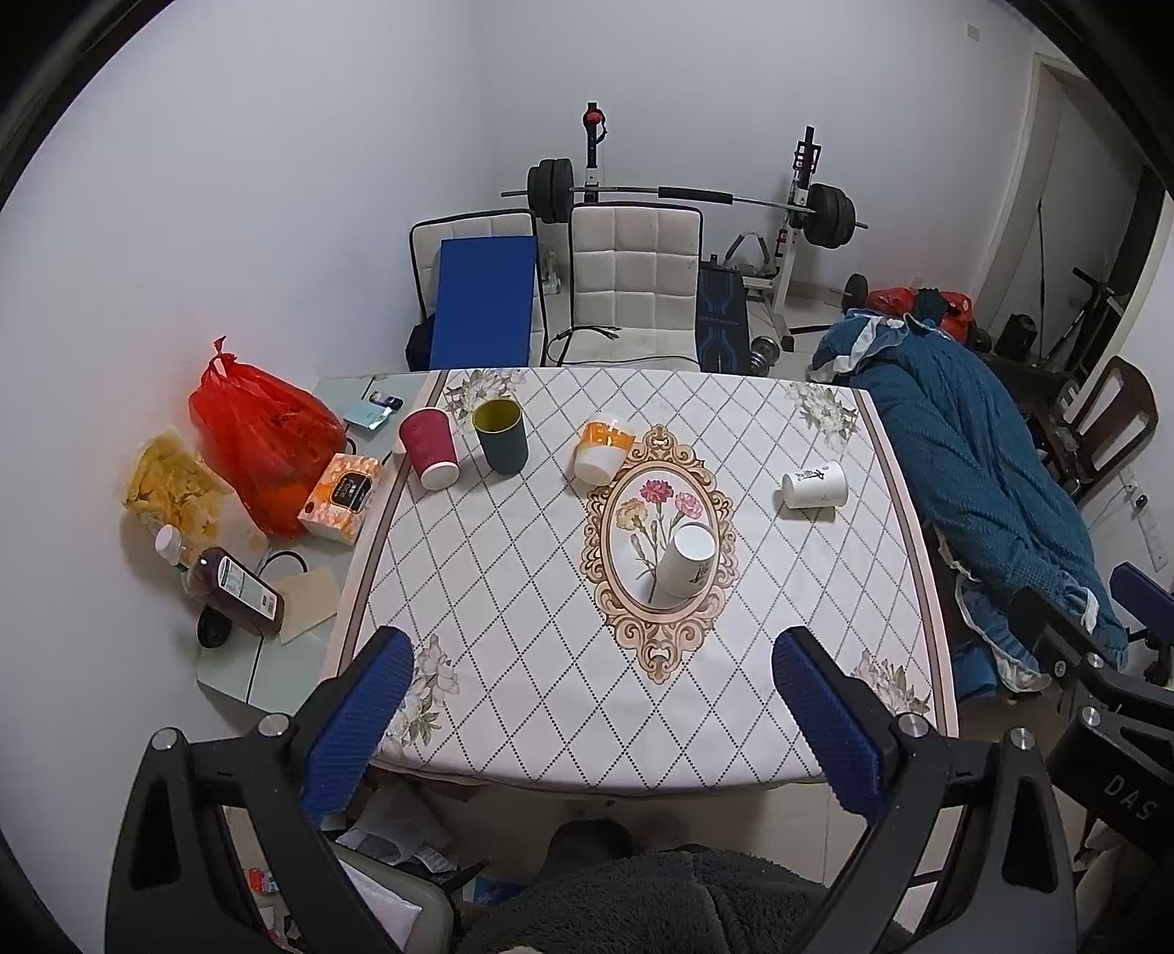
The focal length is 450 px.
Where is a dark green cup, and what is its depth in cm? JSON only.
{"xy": [501, 435], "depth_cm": 62.8}
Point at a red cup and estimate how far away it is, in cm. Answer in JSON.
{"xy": [430, 448], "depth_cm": 65.4}
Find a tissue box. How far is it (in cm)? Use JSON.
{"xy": [342, 500], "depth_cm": 61.6}
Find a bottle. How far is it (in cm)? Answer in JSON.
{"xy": [235, 591], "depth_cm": 45.5}
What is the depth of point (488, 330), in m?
1.233
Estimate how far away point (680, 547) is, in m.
0.521
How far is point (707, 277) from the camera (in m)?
2.106
